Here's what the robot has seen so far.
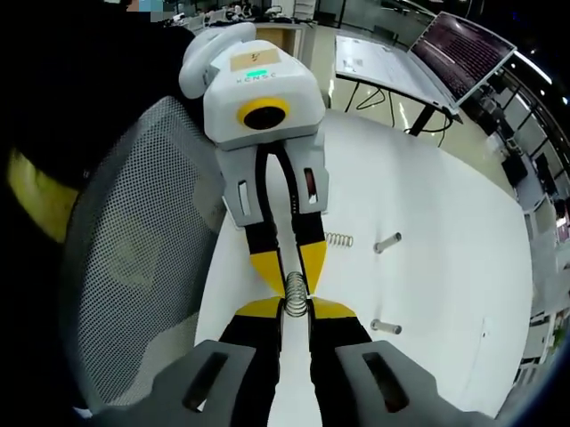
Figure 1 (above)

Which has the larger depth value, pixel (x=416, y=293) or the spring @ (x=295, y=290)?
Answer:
pixel (x=416, y=293)
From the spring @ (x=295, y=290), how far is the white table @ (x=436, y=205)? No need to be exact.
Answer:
about 35 cm
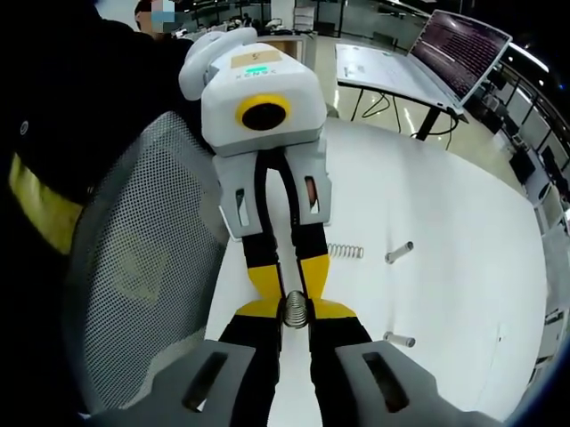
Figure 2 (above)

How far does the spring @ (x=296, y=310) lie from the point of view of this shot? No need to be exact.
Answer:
about 11 cm
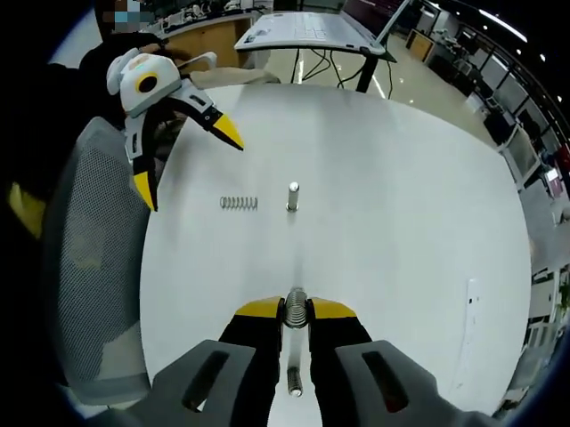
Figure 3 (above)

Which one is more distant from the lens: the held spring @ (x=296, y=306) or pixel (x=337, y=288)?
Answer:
pixel (x=337, y=288)
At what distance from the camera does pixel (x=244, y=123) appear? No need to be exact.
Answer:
about 31 cm
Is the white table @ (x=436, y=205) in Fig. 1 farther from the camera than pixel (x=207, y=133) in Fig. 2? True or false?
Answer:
true
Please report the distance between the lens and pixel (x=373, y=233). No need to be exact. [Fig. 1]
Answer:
about 27 cm
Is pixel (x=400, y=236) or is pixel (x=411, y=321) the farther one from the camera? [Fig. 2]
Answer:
pixel (x=400, y=236)
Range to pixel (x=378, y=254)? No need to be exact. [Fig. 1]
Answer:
about 26 cm
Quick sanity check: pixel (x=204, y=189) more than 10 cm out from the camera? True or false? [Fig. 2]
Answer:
true
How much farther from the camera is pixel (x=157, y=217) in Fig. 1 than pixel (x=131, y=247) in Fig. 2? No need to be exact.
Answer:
3 cm
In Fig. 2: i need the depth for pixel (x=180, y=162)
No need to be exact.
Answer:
about 20 cm
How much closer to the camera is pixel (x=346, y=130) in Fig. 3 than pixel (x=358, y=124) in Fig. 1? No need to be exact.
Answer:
6 cm
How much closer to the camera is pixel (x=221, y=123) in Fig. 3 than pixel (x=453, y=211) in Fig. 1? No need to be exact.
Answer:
12 cm
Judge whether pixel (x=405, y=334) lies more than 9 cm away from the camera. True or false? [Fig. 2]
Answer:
true
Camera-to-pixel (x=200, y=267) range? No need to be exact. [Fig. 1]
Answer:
about 26 cm
